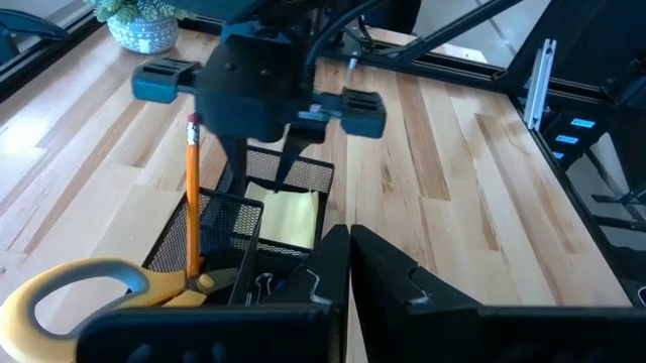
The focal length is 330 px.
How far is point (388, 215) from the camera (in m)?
0.375
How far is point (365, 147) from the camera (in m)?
0.448
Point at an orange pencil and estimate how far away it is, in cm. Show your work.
Pixel: (189, 273)
Edge pixels: (192, 114), (192, 276)
Size in the image = 276 - 114 = 162 px
Physical size ≈ 10.3 cm
Distance = focal length × physical size / size in the image = 330 × 10.3 / 162 = 21.0 cm
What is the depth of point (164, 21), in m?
0.463
